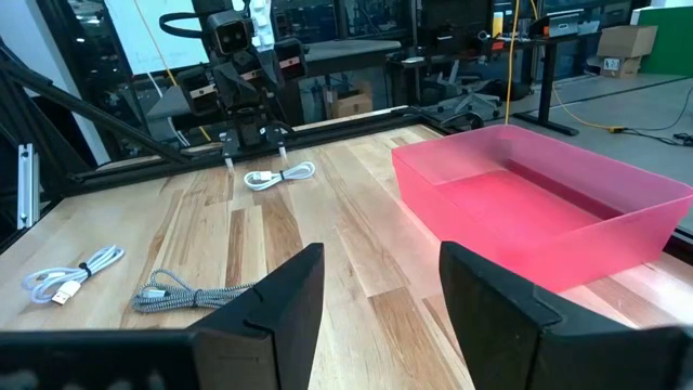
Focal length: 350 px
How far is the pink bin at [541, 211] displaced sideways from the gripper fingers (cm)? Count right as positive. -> +21.5
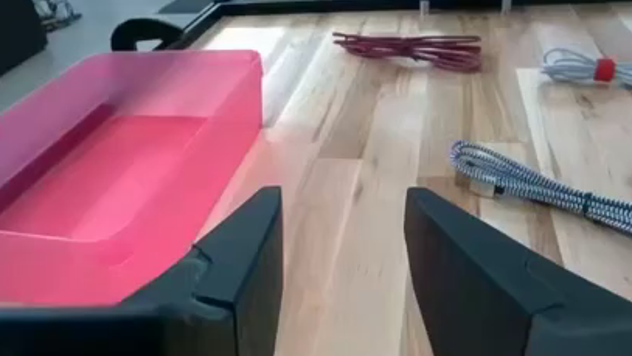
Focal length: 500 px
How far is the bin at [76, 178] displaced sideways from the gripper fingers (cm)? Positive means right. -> -20.7
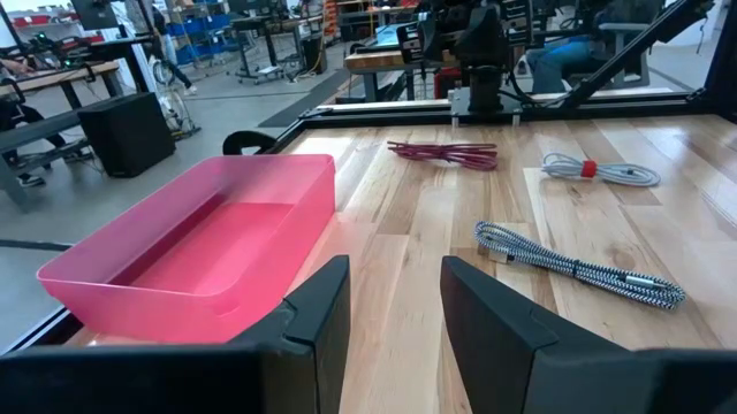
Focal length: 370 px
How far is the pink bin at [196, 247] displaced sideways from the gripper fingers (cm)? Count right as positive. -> -20.9
